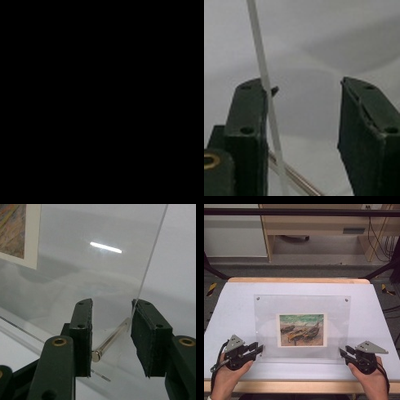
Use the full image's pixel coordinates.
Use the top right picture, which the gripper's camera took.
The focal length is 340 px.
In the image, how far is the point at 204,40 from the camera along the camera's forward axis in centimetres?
20.5

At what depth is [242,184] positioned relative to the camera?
8.4 centimetres

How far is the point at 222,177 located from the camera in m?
0.070

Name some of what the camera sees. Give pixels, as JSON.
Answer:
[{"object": "small silver metal peg", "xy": [306, 190]}]

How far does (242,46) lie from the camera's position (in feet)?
0.691

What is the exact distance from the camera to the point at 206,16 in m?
0.217
